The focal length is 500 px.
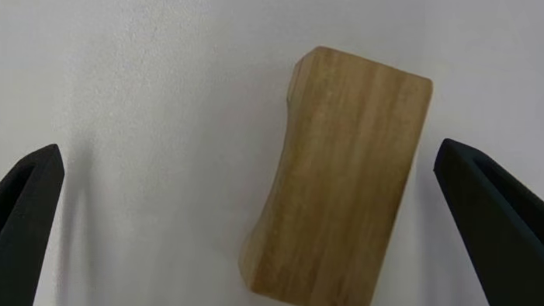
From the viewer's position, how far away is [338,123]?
0.354 ft

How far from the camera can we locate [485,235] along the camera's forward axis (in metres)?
0.105

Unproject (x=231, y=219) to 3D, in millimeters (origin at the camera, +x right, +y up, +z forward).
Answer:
(-11, -18, 137)

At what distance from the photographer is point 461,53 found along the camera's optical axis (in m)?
0.148

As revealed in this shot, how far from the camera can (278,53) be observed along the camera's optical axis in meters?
0.139

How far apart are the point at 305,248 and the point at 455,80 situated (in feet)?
0.237

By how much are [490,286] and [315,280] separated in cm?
3.4

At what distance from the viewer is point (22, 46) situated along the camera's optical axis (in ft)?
0.416

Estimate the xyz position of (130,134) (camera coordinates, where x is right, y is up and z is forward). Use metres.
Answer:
(-0.038, 0.005, 0.132)

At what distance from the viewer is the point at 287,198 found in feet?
0.349

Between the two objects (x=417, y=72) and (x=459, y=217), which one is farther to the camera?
(x=417, y=72)

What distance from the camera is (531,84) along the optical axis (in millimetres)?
151

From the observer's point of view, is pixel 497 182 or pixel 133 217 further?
pixel 133 217

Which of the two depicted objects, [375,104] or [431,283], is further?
[431,283]

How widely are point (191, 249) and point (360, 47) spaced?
0.238 ft

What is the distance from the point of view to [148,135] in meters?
0.133

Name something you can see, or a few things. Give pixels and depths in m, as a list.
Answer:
- light tan wooden arched block [337,185]: 0.108 m

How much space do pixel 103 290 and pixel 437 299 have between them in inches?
3.72
